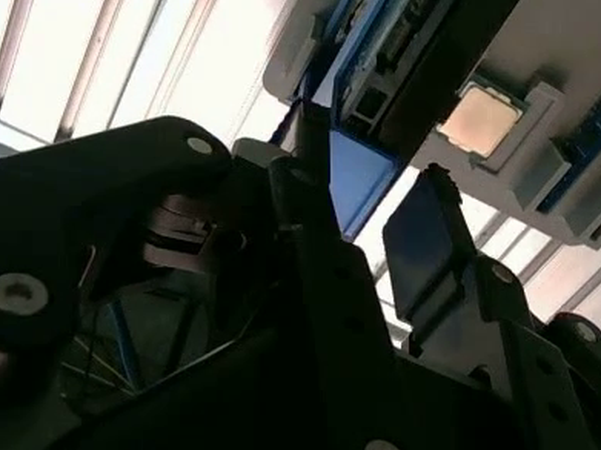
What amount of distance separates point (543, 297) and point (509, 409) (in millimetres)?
319

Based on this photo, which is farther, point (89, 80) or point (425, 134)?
point (89, 80)

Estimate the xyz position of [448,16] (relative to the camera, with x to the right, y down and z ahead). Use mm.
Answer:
(35, -50, 142)

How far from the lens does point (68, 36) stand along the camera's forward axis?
0.311 m

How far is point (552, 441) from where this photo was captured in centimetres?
8.1

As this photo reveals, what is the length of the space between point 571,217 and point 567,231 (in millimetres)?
15

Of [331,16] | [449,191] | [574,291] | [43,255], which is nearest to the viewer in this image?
[43,255]

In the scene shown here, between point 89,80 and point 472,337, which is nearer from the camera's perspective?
point 472,337

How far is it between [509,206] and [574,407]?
0.858 ft

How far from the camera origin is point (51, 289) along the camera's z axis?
0.072 m

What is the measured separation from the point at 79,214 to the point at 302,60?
0.721 ft

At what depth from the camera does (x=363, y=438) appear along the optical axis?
69 millimetres

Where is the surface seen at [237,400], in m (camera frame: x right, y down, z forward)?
(-0.008, 0.021, 0.075)

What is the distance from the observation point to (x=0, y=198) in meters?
0.082

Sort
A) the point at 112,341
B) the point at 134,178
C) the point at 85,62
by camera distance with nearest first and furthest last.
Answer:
the point at 134,178
the point at 85,62
the point at 112,341

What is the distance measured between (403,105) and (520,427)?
93 millimetres

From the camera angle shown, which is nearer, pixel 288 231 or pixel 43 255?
pixel 43 255

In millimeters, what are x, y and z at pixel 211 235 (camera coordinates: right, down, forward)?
(-16, 2, 109)

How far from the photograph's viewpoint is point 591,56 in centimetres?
28.7

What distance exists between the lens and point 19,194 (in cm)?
8.4

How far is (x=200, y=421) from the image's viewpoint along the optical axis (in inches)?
2.79

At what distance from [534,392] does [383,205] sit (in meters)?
0.270

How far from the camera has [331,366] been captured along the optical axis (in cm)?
7.6
